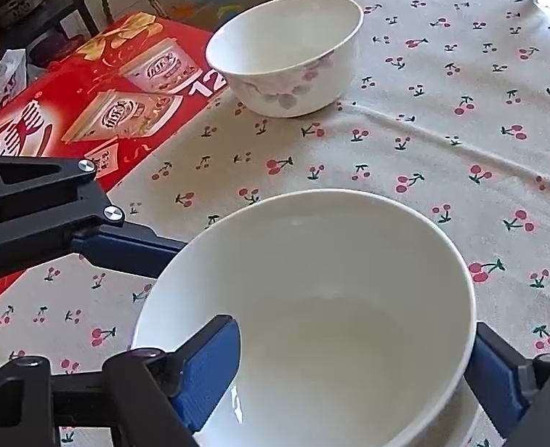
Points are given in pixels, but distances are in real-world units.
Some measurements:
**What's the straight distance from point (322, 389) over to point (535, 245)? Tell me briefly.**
Approximately 5.9 inches.

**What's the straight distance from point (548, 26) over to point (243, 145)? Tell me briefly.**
Approximately 10.2 inches.

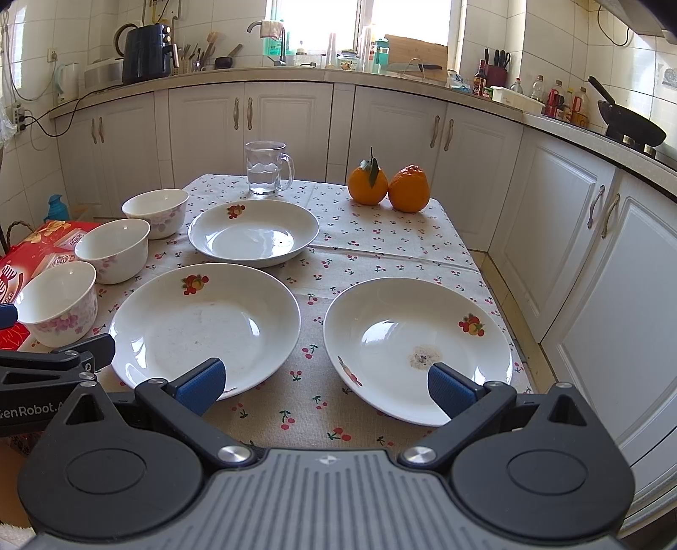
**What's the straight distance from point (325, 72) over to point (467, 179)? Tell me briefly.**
Approximately 30.3 inches.

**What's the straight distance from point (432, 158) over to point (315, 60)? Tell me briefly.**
Approximately 34.0 inches.

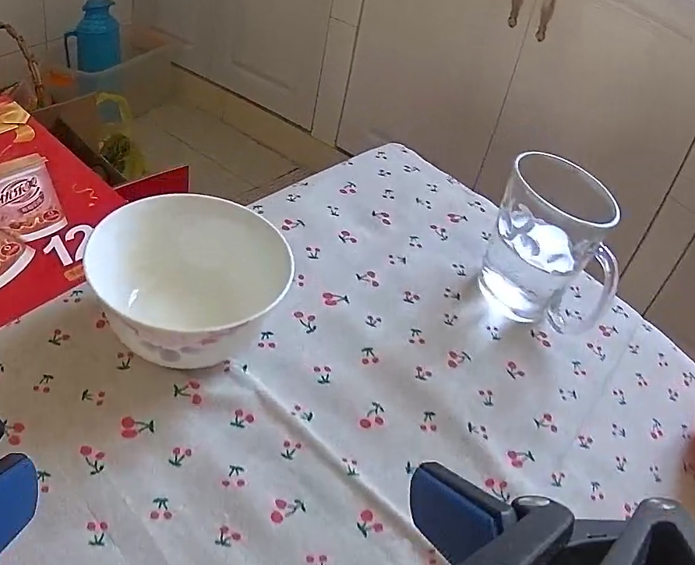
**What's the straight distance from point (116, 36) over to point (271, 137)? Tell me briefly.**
Approximately 20.9 inches.

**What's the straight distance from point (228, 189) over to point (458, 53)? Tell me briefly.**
Approximately 26.0 inches.

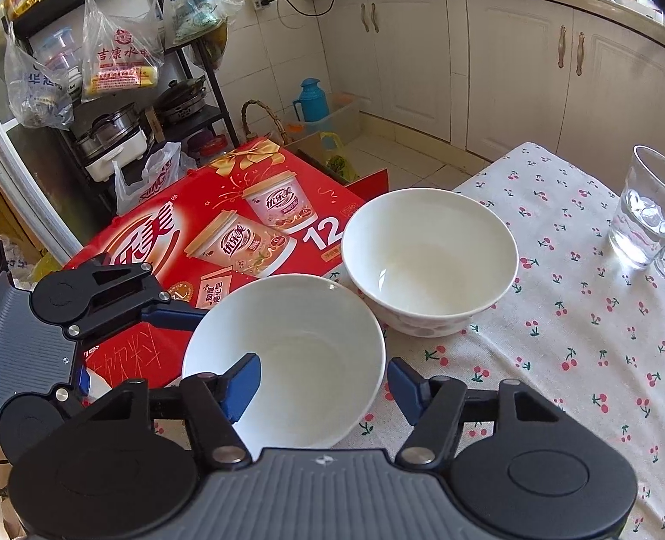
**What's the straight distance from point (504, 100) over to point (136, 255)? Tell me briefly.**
Approximately 45.8 inches.

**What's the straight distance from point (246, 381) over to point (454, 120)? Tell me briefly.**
Approximately 52.2 inches.

